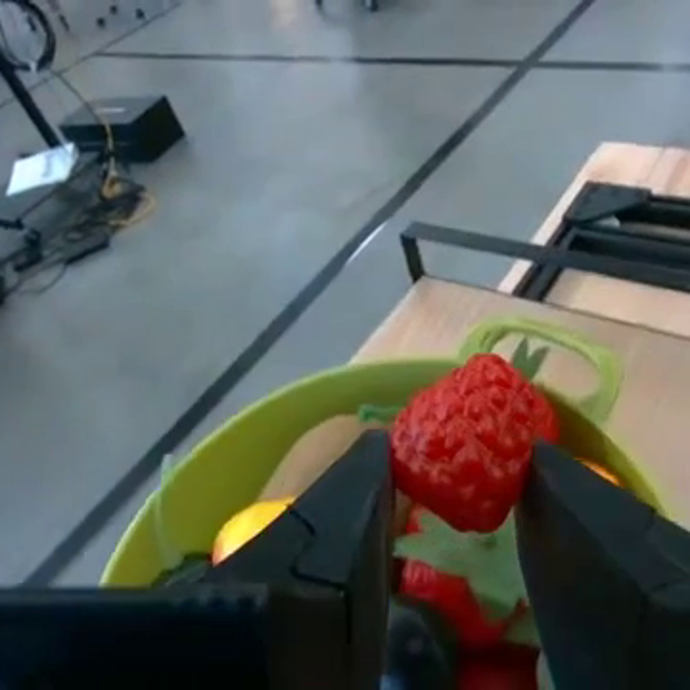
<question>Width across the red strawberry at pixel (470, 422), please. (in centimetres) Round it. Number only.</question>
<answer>2</answer>
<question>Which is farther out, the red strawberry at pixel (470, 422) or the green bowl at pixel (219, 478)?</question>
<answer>green bowl</answer>
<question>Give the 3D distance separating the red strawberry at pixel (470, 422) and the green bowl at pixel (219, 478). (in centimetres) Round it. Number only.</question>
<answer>12</answer>
